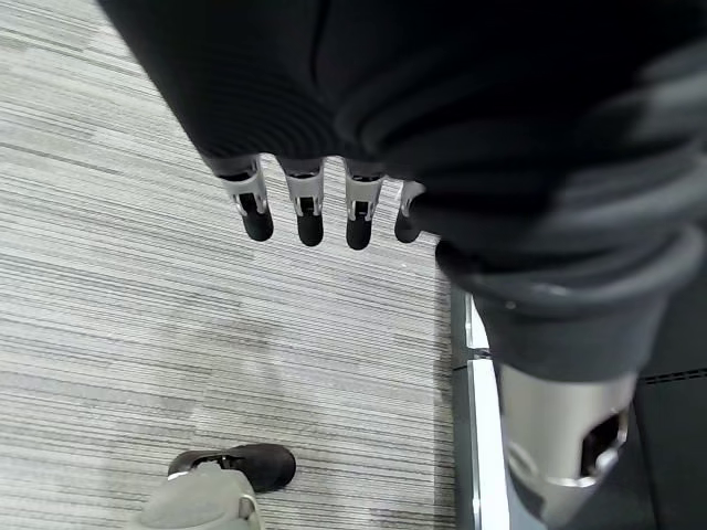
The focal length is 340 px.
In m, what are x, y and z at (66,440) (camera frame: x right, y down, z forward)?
(-0.399, 0.211, 0.467)

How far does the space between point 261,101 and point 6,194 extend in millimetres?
761

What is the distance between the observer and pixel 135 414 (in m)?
0.501

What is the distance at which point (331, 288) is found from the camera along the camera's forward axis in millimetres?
665

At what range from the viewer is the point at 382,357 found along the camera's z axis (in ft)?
2.104

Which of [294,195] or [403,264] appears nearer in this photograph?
[294,195]

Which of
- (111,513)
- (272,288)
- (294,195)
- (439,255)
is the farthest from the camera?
(272,288)

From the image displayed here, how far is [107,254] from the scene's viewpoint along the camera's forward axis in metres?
0.575

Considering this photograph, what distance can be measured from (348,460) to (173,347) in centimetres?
33.3

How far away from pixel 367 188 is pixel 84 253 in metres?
0.610

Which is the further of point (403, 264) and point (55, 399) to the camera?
point (403, 264)

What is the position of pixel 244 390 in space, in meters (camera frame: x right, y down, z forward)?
(-0.187, 0.170, 0.555)

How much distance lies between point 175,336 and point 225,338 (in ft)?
0.250

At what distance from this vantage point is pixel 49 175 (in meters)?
0.598

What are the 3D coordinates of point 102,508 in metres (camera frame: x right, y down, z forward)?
(-0.340, 0.295, 0.451)

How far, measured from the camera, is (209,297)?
1.949ft

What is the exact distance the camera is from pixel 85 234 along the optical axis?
1.892 feet

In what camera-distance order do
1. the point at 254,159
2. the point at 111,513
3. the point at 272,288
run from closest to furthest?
the point at 254,159, the point at 111,513, the point at 272,288

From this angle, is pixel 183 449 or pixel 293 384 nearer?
pixel 183 449

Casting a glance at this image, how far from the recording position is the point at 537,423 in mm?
66

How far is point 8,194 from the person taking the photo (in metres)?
0.565

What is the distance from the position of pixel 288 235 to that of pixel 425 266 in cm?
29.6

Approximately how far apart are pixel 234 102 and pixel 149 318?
1.929 ft
